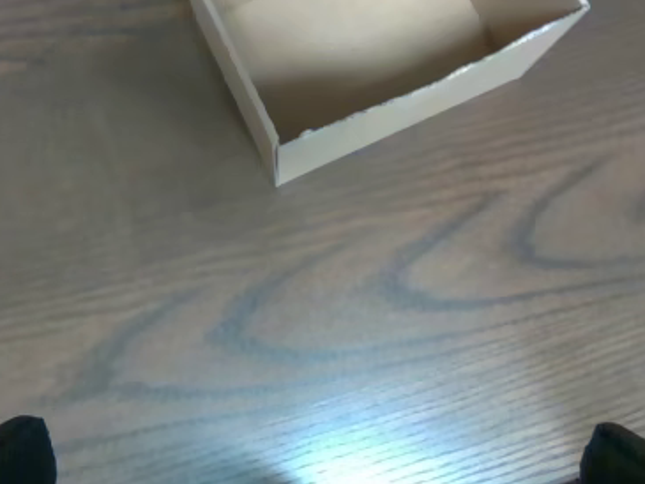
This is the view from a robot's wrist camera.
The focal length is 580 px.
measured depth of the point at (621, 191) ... 16 in.
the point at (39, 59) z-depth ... 15 in.
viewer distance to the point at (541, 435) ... 15 in.
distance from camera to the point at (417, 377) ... 15 in.
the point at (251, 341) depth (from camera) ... 15 in.
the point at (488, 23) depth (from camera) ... 16 in.
